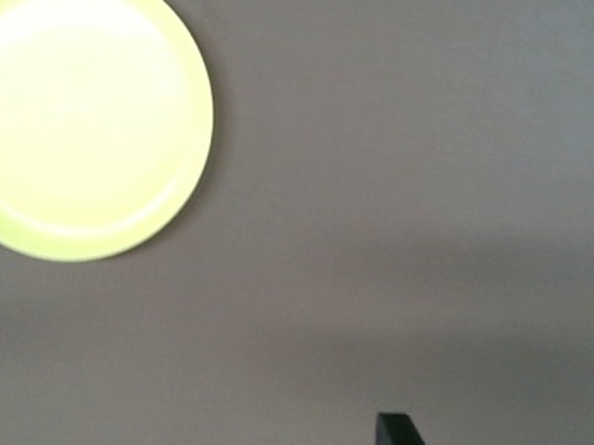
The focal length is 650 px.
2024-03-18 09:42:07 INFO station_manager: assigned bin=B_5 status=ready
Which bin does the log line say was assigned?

The assigned bin was B_5.

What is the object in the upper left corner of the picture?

A yellow plate

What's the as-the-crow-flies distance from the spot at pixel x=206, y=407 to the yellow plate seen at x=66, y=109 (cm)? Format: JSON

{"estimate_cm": 21.7}

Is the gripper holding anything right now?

No, nothing visible

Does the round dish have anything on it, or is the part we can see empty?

It looks empty

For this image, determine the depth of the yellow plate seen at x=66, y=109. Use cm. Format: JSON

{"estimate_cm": 39.6}

